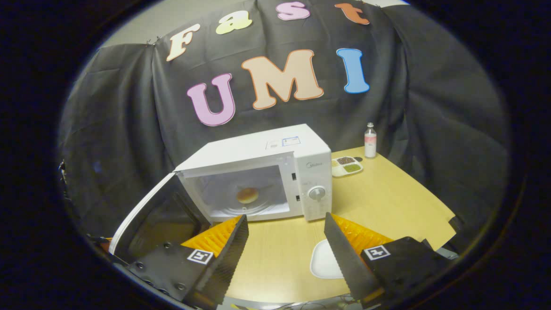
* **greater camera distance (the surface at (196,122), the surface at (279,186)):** the surface at (196,122)
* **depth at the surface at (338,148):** 0.774 m
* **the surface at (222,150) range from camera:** 0.437 m
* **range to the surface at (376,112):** 0.656 m
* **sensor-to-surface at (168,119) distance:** 0.742 m
